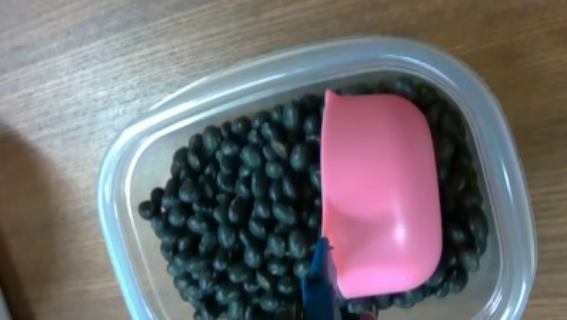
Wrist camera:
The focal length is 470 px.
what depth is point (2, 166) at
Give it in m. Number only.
0.321
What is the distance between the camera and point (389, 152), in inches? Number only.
5.5
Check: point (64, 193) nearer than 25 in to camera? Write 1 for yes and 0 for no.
1
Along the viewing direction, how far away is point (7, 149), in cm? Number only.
31.6
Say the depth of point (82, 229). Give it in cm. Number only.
30.4
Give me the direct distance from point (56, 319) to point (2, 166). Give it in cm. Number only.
10.8
